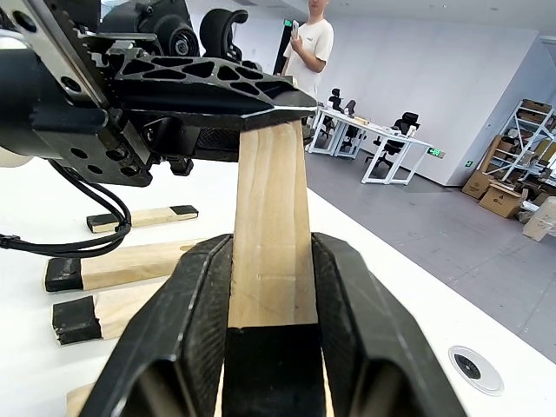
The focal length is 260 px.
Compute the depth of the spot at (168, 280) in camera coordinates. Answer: 6.3 cm
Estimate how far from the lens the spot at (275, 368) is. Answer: 7.5 cm
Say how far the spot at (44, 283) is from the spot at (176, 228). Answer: 15.5 cm
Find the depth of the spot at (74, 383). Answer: 17.8 cm
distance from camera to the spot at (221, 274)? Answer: 7.5 cm
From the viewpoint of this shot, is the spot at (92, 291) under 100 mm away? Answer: No
